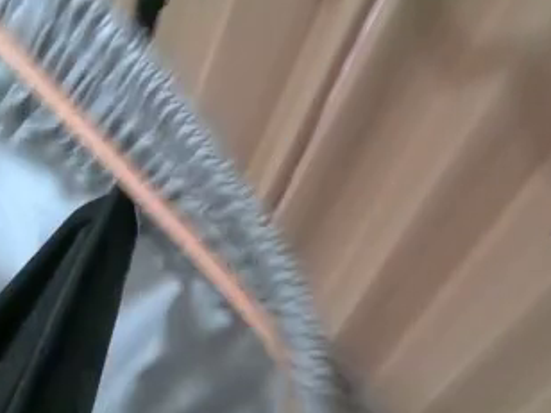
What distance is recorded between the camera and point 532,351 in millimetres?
616

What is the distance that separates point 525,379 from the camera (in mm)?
633

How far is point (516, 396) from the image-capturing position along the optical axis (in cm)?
64.8

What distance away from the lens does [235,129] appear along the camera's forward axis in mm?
780

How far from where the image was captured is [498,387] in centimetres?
66.0
